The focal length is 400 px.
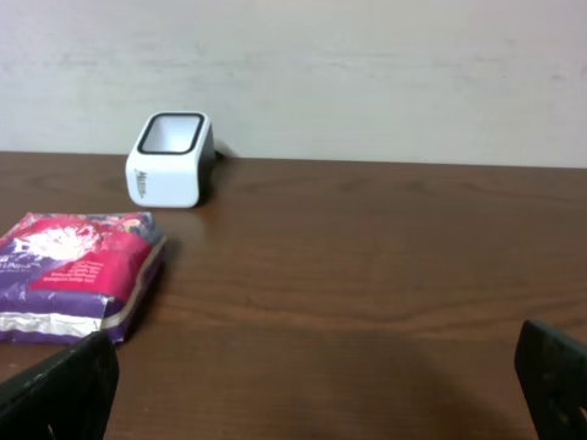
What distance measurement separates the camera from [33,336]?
0.308 m

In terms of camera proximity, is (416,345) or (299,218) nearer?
(416,345)

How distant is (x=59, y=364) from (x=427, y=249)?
0.375 m

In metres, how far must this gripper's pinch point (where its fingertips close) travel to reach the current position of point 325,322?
0.237

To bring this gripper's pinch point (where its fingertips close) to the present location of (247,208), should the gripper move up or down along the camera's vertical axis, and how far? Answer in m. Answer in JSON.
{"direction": "up", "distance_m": 0.049}

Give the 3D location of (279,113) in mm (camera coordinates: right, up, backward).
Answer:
(-20, 156, -578)

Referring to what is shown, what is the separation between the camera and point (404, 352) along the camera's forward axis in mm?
297

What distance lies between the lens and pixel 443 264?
15.13 inches

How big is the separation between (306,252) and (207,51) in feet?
1.065

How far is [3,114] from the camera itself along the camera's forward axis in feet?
2.074

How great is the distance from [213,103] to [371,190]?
10.33 inches

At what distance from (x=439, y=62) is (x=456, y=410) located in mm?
433

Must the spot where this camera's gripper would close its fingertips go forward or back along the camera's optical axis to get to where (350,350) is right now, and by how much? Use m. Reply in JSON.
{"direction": "forward", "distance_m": 0.206}

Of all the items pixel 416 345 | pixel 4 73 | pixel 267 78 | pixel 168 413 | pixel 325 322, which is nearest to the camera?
pixel 168 413

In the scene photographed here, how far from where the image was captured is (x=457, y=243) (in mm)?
414

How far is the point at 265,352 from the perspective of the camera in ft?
0.991

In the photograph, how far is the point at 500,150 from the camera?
56.9cm

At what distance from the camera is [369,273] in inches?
14.86

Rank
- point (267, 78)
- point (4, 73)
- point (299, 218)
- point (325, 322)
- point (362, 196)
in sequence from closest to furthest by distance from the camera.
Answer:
1. point (325, 322)
2. point (299, 218)
3. point (362, 196)
4. point (267, 78)
5. point (4, 73)

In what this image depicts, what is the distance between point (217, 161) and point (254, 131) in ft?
0.247

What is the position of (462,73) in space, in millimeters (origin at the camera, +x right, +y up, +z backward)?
(227, 196, -521)

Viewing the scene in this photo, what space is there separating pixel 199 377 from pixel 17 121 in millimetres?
575

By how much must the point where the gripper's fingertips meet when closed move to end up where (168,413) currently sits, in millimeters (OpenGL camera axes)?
(-85, -93, -168)

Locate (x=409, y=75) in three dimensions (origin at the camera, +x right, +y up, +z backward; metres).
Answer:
(0.157, 0.196, -0.529)

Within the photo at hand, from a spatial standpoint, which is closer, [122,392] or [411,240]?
[122,392]

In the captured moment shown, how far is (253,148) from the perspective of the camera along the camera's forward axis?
0.613 m

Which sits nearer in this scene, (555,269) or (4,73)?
(555,269)
